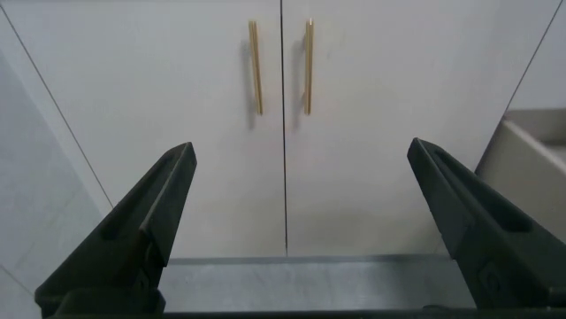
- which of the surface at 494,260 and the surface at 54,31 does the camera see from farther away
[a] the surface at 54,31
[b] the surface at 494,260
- [a] the surface at 54,31
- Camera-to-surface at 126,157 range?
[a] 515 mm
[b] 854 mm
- [a] 515 mm
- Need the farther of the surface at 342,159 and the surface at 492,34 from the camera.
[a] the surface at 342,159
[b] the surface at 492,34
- [a] the surface at 342,159
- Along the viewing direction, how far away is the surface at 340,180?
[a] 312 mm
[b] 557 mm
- [b] 557 mm
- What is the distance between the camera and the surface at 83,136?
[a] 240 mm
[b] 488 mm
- [b] 488 mm
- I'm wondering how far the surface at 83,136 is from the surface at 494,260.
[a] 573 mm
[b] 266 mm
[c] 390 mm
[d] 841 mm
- [a] 573 mm
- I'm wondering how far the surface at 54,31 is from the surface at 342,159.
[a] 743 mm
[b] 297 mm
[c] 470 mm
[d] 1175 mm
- [c] 470 mm
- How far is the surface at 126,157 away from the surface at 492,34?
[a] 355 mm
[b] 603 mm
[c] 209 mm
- [b] 603 mm
